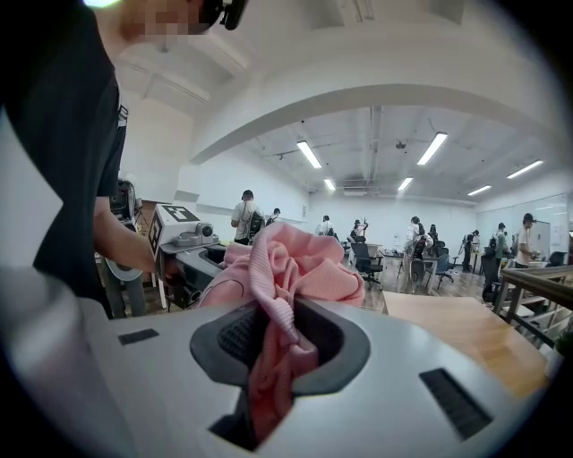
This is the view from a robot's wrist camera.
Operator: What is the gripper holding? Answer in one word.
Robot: Cloth
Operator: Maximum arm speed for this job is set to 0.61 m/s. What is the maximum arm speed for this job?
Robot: 0.61 m/s
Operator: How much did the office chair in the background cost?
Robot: I can't tell the chair's price from the photo.
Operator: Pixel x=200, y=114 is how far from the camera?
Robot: 1.74 m
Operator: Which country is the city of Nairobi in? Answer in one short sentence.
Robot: Nairobi is in Kenya.
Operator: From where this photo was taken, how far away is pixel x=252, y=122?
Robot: 1.10 m
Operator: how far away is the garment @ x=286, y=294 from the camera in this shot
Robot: 0.09 m
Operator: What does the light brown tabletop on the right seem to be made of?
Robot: Wood or wood-look board
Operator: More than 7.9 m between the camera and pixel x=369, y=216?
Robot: Nope
